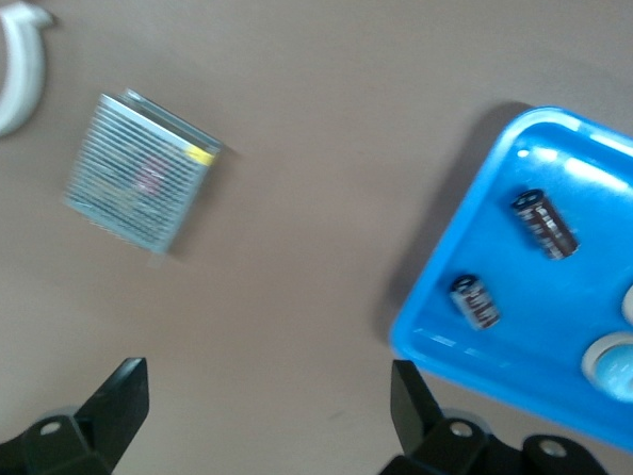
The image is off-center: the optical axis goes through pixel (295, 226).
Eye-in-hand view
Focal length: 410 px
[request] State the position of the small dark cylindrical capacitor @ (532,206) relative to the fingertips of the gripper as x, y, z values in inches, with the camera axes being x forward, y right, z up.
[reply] [7.4, 8.4, 3.1]
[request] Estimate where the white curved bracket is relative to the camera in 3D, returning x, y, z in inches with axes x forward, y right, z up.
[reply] [13.6, -9.1, 6.9]
